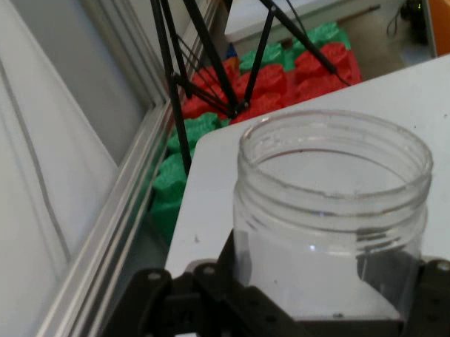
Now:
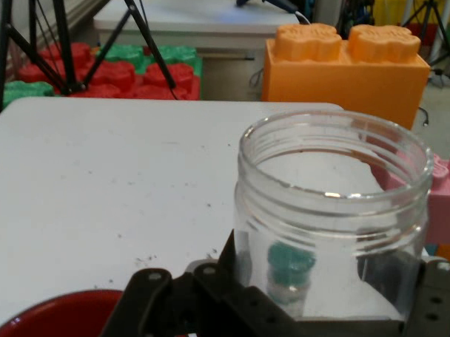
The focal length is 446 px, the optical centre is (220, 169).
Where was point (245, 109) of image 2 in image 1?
[439, 67]
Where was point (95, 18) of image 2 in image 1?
[226, 33]
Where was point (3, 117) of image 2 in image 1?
[196, 160]
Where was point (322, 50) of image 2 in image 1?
out of view
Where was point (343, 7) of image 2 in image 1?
out of view
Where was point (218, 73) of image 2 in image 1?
[348, 36]
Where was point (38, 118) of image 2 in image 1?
[227, 151]
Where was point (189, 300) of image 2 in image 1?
moved
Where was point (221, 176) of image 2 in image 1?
out of view
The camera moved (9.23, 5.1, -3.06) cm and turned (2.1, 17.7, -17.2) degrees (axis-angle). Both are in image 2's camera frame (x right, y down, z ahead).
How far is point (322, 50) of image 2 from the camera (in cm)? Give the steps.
Same point in image 1: out of view, so can't triangulate
Estimated depth ≈ 83.9 cm
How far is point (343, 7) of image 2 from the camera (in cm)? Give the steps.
Same point in image 1: out of view, so can't triangulate
Estimated depth ≈ 204.5 cm
